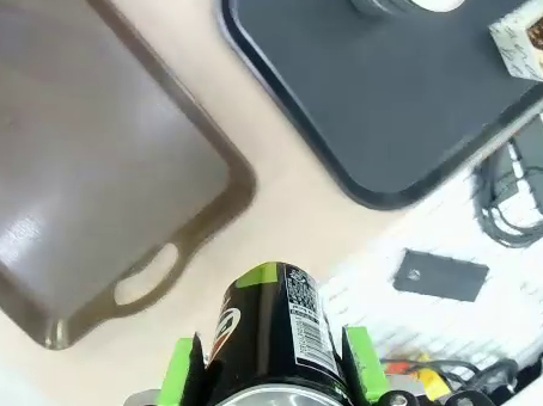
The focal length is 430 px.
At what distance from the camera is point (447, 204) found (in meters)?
0.574

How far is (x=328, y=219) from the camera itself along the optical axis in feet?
1.292

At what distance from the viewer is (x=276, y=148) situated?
0.367 meters

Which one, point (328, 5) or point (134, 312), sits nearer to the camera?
point (328, 5)

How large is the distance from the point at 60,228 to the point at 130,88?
147 mm

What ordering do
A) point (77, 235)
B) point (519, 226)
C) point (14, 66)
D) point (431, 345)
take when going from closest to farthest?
point (14, 66) < point (77, 235) < point (519, 226) < point (431, 345)

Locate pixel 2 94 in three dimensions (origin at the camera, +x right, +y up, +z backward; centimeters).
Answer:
(-23.3, 9.8, -32.1)

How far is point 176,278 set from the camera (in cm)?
39.7

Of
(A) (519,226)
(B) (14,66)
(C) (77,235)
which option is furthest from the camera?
(A) (519,226)

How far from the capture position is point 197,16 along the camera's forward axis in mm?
322

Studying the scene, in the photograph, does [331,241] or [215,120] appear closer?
[215,120]

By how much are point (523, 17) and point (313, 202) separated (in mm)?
259

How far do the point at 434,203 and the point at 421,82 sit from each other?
257 millimetres

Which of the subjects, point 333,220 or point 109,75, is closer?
point 109,75

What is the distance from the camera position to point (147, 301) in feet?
1.308

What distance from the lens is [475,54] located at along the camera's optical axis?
13.91 inches

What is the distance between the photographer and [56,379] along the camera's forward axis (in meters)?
0.434

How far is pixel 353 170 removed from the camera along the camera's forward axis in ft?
1.244

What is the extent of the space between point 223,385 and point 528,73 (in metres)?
0.370

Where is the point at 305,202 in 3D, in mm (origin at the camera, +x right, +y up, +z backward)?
(30, 1, -386)

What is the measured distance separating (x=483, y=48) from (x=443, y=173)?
0.126 m

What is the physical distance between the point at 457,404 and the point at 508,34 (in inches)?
13.57

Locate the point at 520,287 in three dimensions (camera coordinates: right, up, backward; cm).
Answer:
(42.0, -13.6, -63.6)
